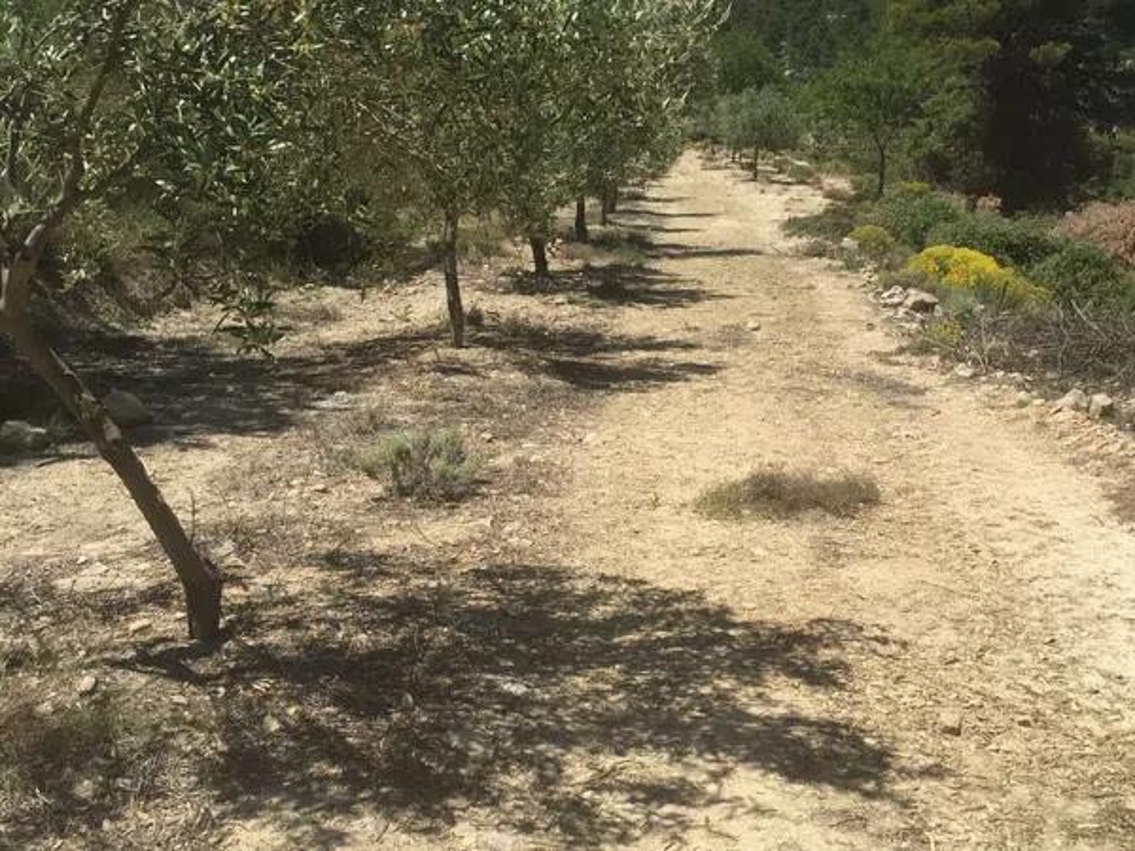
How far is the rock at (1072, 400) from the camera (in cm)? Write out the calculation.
Edges: (1056, 400), (1090, 400)
Physical span ~ 35.3 cm
Apparent span = 1090 - 1056 = 34 px
Focal length ~ 1120 px
Depth = focal length * physical span / apparent span = 1120 * 35.3 / 34 = 1162.8 cm
